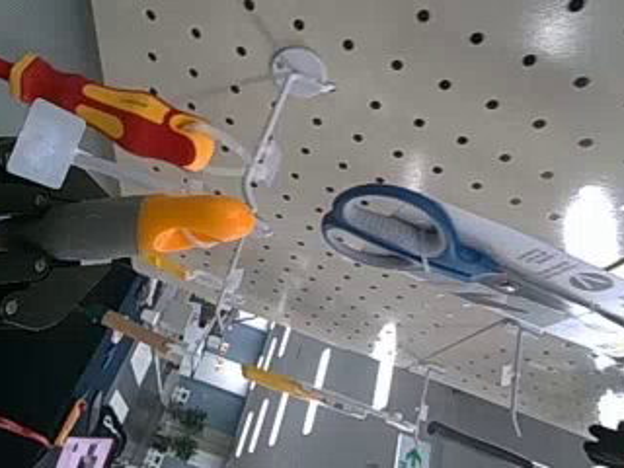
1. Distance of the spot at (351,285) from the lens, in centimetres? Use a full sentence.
The z-distance from the camera to the spot at (351,285) is 44.5 cm.
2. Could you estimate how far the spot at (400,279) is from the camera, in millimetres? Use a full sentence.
The distance between the lens and the spot at (400,279) is 409 mm.
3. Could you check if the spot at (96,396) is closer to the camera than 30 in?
No
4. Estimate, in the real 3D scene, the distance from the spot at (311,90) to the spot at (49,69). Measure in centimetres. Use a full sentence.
The spot at (311,90) and the spot at (49,69) are 14.1 cm apart.
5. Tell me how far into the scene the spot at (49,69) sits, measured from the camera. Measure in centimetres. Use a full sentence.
The estimated depth of the spot at (49,69) from the camera is 19.5 cm.
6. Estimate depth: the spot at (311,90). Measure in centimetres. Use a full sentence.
The spot at (311,90) lies at roughly 25.9 cm from the camera.
